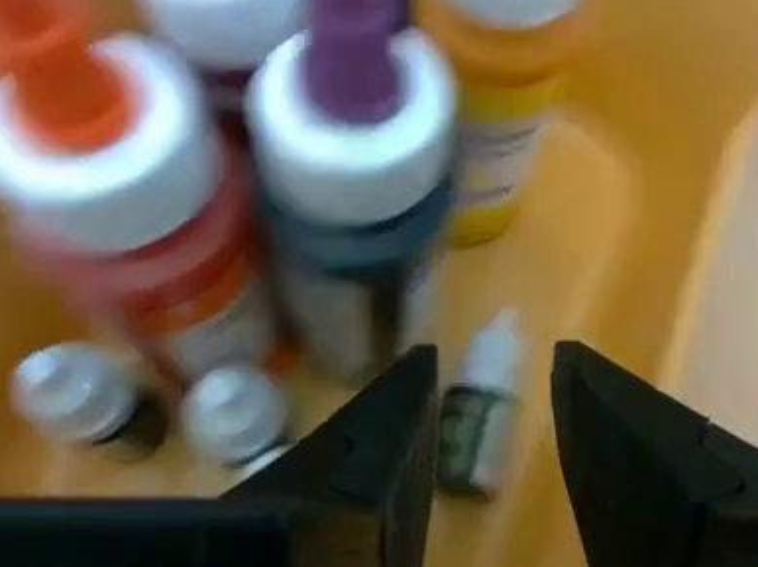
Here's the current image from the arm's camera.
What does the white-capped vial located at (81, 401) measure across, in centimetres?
1.8
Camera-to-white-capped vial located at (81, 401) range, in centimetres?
12.3
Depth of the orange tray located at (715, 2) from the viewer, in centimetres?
15.8
